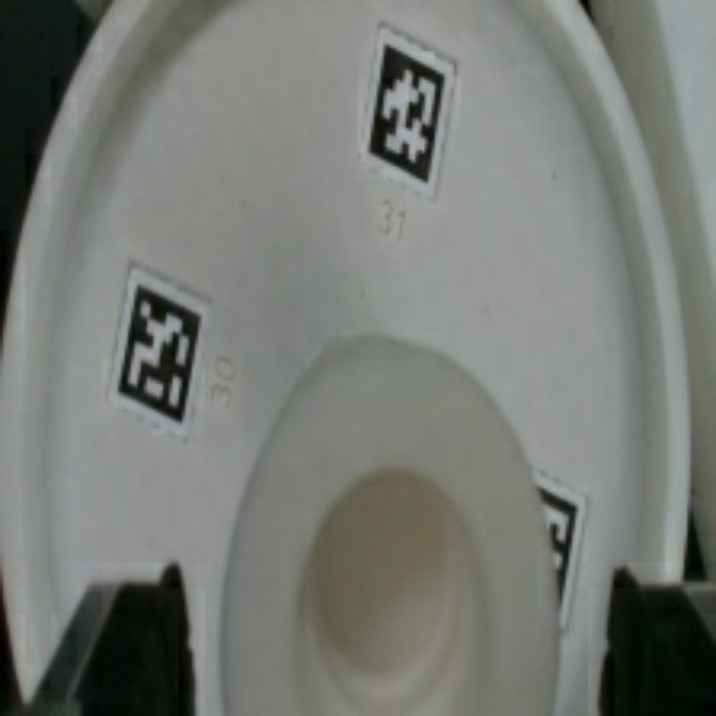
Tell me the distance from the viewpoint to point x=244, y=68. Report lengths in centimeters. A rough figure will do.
15

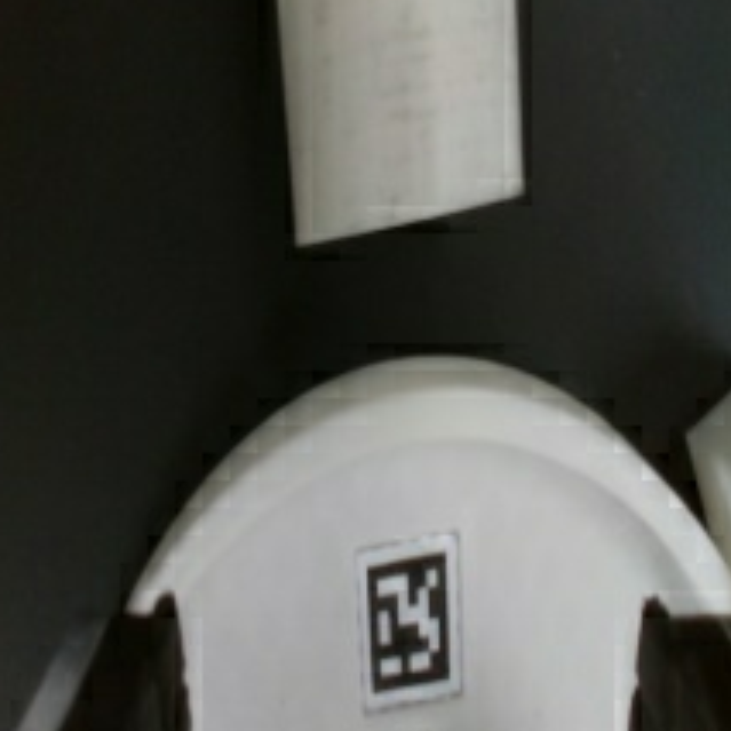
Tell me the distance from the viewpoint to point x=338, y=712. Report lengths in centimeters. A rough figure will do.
13

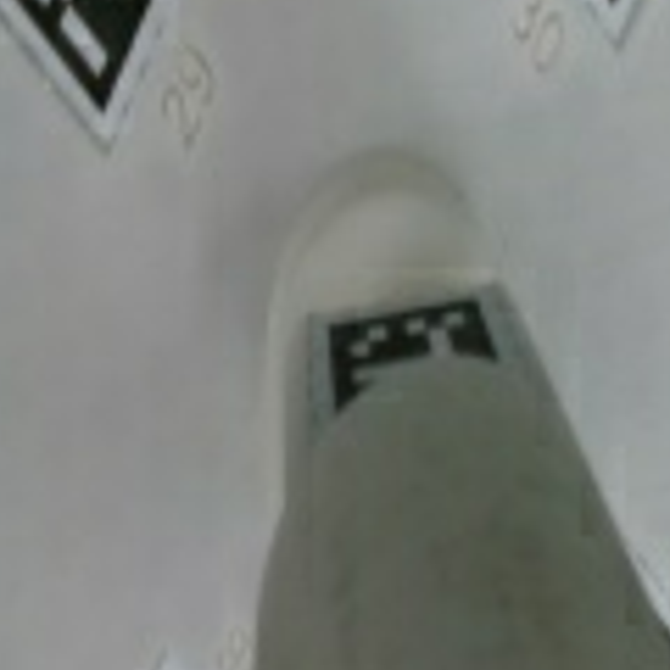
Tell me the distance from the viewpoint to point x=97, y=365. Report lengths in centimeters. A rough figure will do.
16

